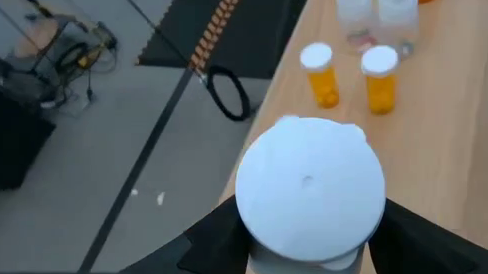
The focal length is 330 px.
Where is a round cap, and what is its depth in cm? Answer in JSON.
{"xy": [311, 193], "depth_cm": 8.1}
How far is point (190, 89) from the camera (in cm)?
181.9
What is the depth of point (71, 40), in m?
2.391
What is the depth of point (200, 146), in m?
1.610
